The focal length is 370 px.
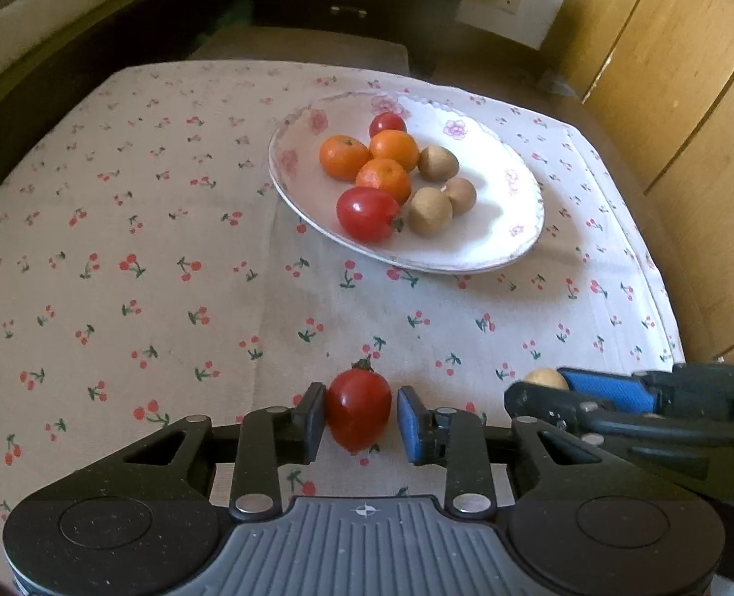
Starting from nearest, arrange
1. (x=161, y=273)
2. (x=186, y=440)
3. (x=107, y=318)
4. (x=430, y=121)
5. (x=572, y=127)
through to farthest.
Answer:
(x=186, y=440) → (x=107, y=318) → (x=161, y=273) → (x=430, y=121) → (x=572, y=127)

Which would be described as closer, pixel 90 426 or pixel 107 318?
pixel 90 426

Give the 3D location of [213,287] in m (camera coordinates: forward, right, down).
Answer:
(0.187, -0.082, -0.006)

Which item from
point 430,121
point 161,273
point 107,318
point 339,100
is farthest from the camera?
point 430,121

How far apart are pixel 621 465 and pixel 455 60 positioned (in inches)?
51.93

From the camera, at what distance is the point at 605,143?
0.794 meters

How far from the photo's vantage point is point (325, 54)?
0.380 m

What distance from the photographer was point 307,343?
181 millimetres

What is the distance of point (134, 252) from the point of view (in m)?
0.185

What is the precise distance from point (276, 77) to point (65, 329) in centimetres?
29.8

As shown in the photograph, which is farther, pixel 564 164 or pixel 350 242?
pixel 564 164

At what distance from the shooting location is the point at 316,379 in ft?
0.568

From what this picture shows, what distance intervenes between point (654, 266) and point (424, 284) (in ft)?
0.851

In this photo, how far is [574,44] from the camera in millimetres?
863

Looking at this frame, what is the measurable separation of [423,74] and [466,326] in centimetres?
97.9

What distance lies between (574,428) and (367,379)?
0.278 ft

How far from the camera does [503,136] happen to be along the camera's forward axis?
325 millimetres

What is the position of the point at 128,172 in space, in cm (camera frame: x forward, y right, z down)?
(21.5, -17.2, -9.2)

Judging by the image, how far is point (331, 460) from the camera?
15.5cm

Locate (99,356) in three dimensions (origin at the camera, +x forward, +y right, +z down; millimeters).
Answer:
(151, -138, 29)

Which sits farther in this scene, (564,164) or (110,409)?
(564,164)

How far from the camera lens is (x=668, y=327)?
23.7 centimetres

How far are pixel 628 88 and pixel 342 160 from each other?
95.4cm
